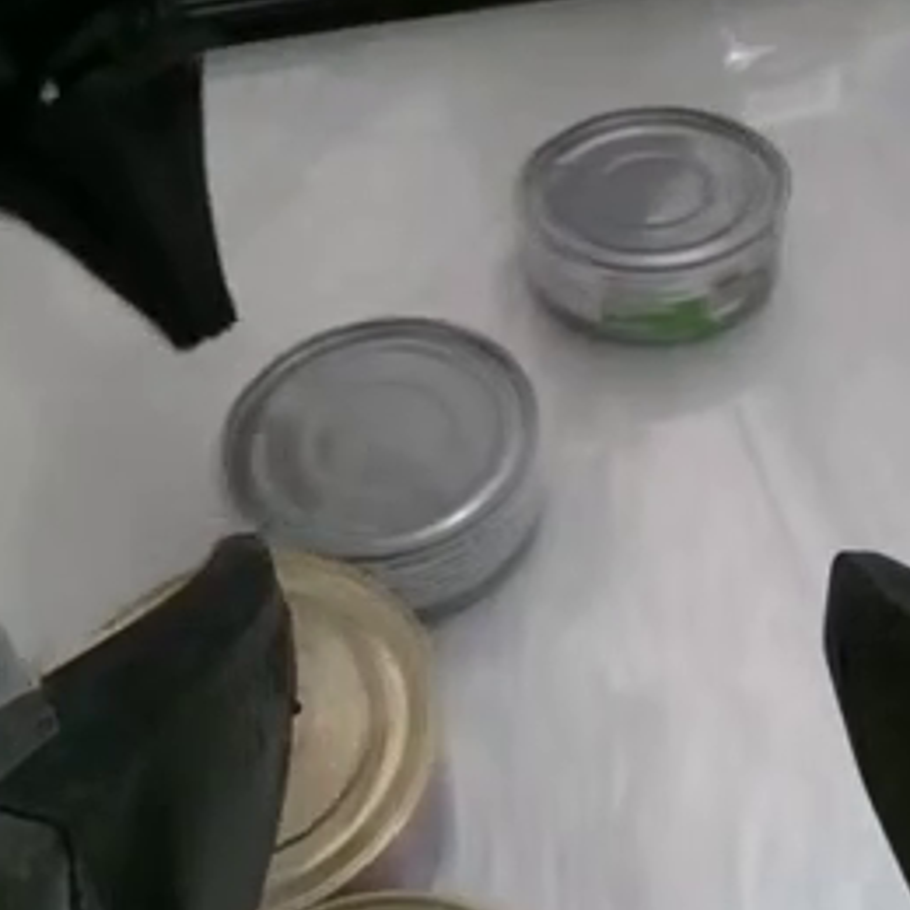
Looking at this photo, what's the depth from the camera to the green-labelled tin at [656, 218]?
35.8 centimeters
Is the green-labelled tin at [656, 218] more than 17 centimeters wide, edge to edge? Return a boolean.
false
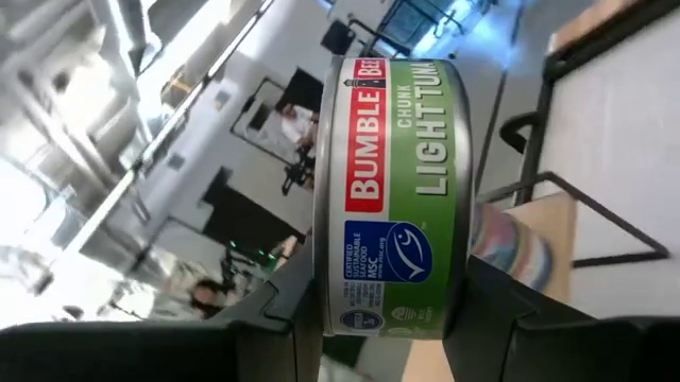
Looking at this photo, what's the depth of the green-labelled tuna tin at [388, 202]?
7.2 centimeters
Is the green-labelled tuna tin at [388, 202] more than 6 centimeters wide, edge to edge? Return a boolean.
false
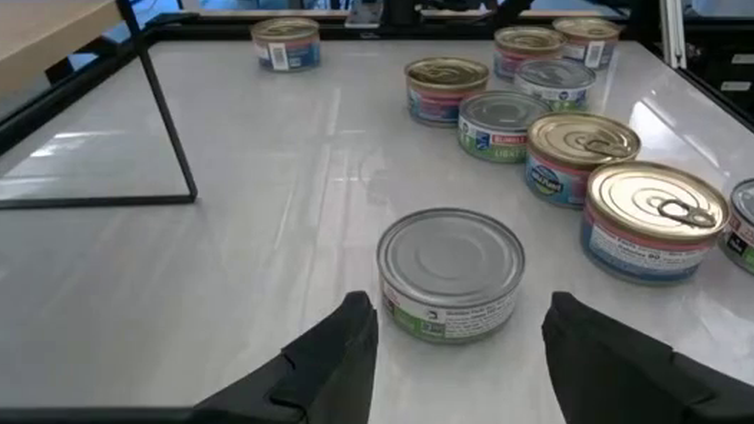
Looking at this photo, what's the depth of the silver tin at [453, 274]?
29.5 centimeters
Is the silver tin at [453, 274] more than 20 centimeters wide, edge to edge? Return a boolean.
false
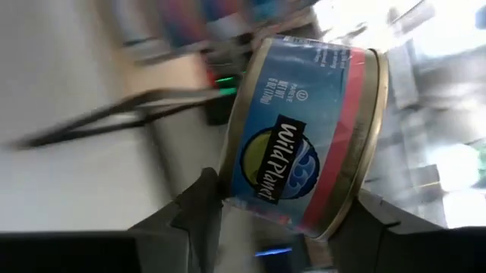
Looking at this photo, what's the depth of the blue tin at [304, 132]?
7.9 centimeters
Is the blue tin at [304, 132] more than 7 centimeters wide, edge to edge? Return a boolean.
false
